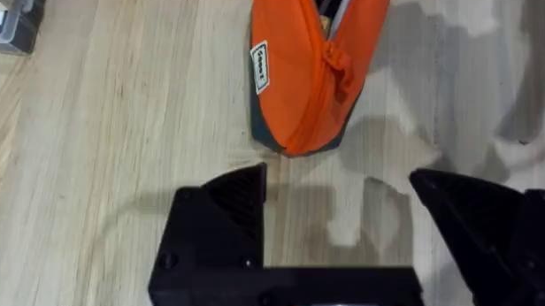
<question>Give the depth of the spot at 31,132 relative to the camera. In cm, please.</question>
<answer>28 cm</answer>
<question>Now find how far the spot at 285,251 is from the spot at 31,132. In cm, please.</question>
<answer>24 cm</answer>
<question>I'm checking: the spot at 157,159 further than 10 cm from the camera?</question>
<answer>Yes</answer>
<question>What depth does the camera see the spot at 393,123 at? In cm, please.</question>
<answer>30 cm</answer>
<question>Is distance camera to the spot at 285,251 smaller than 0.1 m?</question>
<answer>No</answer>
